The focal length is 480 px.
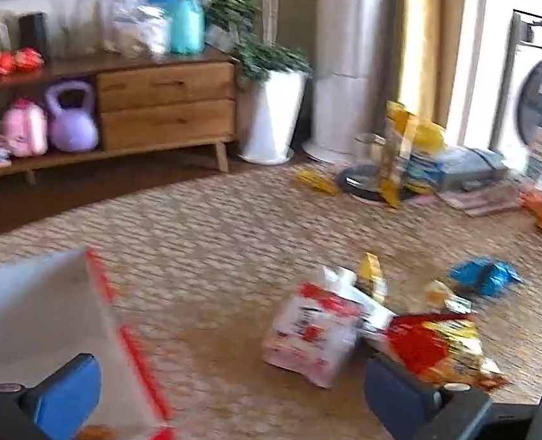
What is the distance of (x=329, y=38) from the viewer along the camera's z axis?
1840 mm

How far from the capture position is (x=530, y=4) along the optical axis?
1703 millimetres

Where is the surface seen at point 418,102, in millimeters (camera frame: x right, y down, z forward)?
(596, -475, 1835)

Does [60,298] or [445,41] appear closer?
[60,298]

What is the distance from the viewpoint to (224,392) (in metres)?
0.404

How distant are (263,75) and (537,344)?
147.7 cm

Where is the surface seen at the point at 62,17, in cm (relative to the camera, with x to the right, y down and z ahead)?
(-83.3, -84.3, 170.6)

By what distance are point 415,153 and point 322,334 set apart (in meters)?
0.420

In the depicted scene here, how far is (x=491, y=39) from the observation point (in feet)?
5.530

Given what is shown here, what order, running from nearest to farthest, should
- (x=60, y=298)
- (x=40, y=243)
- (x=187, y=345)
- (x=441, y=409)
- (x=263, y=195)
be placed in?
(x=441, y=409) → (x=60, y=298) → (x=187, y=345) → (x=40, y=243) → (x=263, y=195)

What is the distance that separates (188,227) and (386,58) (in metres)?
1.487

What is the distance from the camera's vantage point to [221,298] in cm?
51.8

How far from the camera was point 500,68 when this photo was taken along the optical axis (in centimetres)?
177.6

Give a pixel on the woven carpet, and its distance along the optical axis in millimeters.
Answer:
(212, 242), 612 millimeters

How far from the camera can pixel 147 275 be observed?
54.5 centimetres

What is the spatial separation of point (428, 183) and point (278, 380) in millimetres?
460

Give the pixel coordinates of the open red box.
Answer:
(135,434)

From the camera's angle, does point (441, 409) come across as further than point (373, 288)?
No

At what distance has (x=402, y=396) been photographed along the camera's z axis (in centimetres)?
11.0
